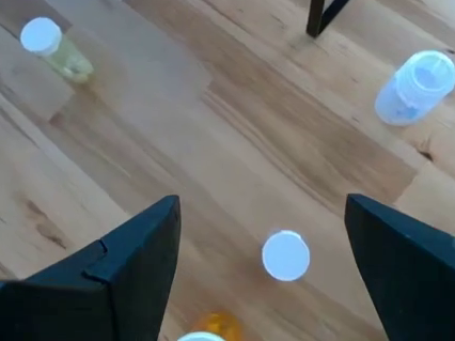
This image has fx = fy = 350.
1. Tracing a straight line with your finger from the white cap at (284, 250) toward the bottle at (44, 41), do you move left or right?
left
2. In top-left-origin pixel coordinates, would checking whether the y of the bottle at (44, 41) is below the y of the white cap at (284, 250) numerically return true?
yes
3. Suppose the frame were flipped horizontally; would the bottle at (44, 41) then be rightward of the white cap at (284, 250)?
yes
